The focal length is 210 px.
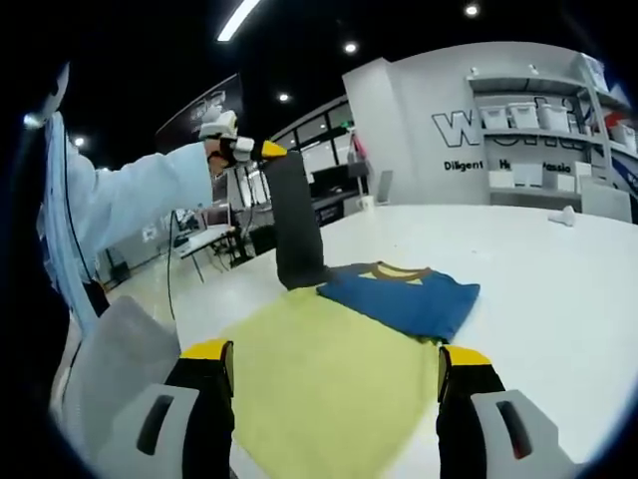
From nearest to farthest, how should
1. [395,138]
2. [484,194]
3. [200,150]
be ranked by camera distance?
[200,150] → [484,194] → [395,138]

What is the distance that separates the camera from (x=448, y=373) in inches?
2.77

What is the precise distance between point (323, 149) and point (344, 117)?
85.1 cm

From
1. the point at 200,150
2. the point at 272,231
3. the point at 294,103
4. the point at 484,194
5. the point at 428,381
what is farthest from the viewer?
the point at 294,103

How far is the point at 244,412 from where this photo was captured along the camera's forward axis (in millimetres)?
184

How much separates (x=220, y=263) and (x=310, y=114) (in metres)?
3.514

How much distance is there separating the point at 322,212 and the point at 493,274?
2304 mm

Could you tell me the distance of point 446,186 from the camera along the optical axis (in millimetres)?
2318

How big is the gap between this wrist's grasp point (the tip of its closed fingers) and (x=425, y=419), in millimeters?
137

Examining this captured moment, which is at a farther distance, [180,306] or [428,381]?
[180,306]

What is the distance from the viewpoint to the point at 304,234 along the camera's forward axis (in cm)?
40.8

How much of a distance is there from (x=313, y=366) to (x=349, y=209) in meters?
2.550

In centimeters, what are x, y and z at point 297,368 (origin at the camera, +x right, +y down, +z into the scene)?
(-4.7, 16.0, 25.1)

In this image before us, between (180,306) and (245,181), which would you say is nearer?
(180,306)

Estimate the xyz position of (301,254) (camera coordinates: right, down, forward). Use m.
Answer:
(-0.062, 0.009, 0.426)

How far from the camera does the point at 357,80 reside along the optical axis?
220.6cm

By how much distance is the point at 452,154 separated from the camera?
2.100m

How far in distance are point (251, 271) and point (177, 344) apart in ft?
1.152

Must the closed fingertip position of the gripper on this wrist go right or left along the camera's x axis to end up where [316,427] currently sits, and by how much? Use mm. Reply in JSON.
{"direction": "left", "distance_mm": 28}

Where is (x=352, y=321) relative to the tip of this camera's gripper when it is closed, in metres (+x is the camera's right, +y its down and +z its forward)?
(0.021, 0.060, 0.198)

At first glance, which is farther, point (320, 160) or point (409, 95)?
point (320, 160)

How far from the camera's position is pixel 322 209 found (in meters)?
2.524

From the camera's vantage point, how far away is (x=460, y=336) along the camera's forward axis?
0.229 m

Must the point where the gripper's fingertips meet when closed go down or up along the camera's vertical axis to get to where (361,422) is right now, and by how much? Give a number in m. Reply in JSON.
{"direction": "down", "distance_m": 0.119}

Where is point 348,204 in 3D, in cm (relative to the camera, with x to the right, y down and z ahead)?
(21.1, -60.0, 268.1)

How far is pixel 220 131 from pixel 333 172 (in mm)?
3614

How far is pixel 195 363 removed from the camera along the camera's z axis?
73mm
